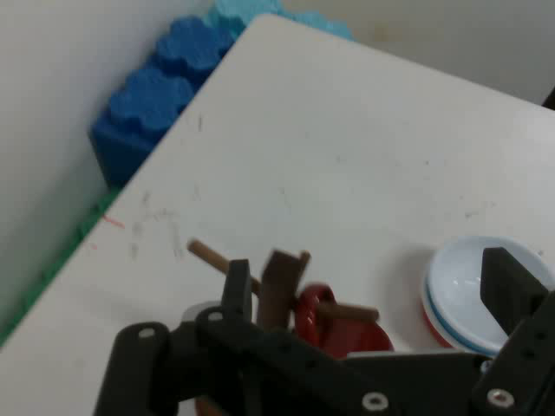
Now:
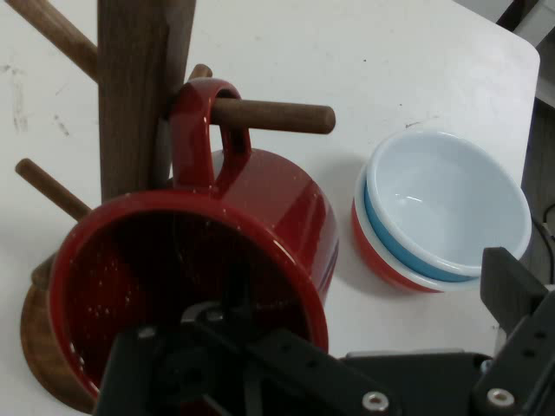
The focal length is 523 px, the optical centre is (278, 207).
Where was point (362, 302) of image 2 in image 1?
hidden
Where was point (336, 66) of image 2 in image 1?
[402, 171]
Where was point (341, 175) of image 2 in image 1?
[412, 265]
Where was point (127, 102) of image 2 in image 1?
[271, 303]
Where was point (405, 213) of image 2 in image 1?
[466, 296]
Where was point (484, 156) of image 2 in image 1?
[525, 250]
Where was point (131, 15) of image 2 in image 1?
[275, 276]
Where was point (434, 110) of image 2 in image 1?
[490, 198]
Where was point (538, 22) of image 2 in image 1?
out of view
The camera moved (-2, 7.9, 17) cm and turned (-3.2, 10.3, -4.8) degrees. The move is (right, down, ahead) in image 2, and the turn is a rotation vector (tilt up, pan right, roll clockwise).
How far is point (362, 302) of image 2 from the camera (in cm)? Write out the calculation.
Same point in image 1: hidden, so can't triangulate
Estimated depth ≈ 47.2 cm
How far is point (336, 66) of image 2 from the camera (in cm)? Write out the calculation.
Same point in image 1: (402, 171)
Lens distortion: small
With the camera's turn undone = (402, 171) rotated by (3.2, -10.3, 4.8) degrees = (310, 149)
Parallax in y = 149 - 66 = 83 px
Pixels from centre = 149 - 207 = -58 px
Depth = (focal length * move down - pixels from centre * move ahead) / parallax = (523 * 7.9 - (-58) * 17) / 83 = (4131.7 - (-986)) / 83 = 5117.7 / 83 = 61.7 cm
